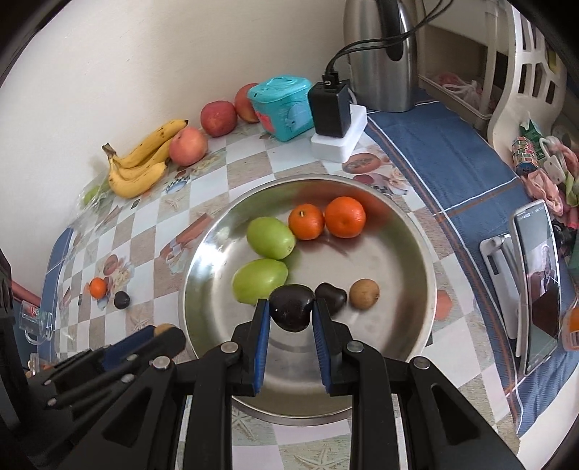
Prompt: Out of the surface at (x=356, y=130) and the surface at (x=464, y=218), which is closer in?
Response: The surface at (x=464, y=218).

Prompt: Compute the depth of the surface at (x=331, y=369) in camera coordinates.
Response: About 70 mm.

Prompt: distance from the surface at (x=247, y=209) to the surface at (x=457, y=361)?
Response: About 263 mm.

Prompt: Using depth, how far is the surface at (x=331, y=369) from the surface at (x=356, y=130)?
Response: About 294 mm.

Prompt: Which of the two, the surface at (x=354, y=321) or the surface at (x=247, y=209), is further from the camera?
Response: The surface at (x=247, y=209).

